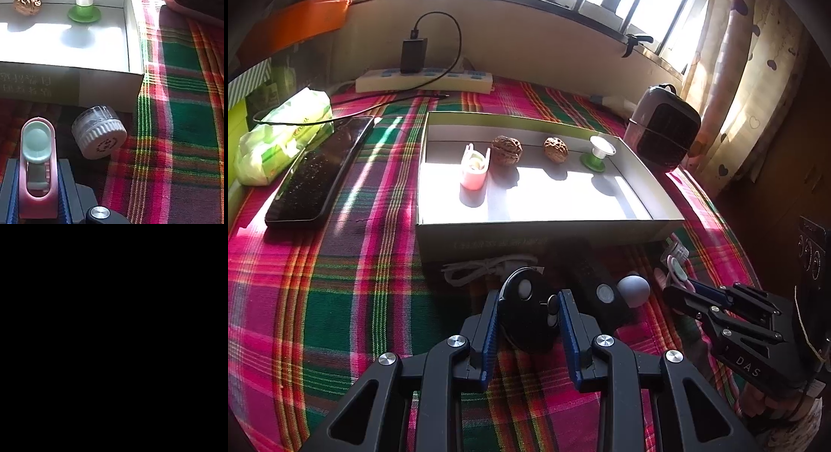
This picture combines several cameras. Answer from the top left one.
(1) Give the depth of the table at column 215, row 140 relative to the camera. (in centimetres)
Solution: About 16.3 cm
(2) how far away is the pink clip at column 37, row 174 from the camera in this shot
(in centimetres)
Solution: About 10.5 cm
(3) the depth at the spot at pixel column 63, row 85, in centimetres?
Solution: About 14.6 cm
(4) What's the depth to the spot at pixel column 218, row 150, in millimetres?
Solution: About 158 mm
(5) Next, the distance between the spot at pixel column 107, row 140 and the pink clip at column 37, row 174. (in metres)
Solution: About 0.041 m
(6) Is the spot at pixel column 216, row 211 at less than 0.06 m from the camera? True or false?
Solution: False
